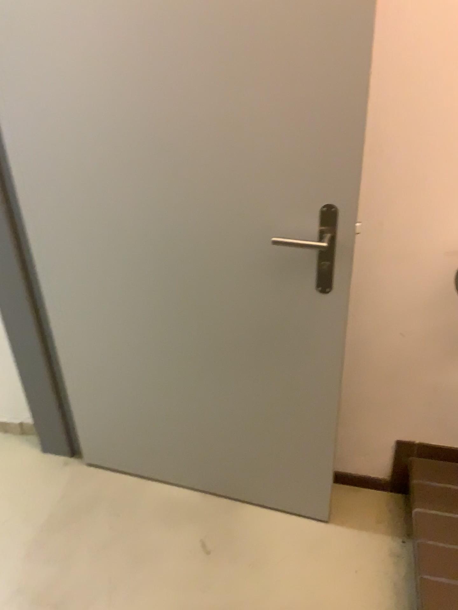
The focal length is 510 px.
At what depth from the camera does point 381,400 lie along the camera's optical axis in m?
1.62

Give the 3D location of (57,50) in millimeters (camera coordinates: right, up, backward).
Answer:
(-399, 582, -1196)

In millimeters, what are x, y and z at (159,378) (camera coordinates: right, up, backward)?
(-214, -253, -1605)

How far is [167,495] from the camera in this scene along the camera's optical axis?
5.92ft

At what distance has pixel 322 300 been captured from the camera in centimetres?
130

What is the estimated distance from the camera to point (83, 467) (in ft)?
6.37

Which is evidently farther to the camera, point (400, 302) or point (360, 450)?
point (360, 450)

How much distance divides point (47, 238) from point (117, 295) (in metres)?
0.26

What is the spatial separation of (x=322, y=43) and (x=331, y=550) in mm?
1427

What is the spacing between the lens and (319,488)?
1.67m

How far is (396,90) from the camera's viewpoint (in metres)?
1.17

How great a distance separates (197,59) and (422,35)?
491 mm

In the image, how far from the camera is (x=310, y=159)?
113 cm

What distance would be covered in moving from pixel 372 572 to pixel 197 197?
1.21 metres

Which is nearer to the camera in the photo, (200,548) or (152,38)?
(152,38)

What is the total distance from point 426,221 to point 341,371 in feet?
1.52

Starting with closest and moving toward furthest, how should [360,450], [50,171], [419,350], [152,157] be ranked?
[152,157] < [50,171] < [419,350] < [360,450]

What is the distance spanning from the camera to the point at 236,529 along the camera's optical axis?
5.51 ft

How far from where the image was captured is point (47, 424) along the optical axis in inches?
75.3

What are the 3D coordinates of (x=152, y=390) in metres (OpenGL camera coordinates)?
(-0.24, -0.30, -1.65)

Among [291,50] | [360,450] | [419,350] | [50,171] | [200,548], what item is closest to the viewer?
[291,50]

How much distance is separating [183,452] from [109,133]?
107cm

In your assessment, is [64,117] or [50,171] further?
[50,171]
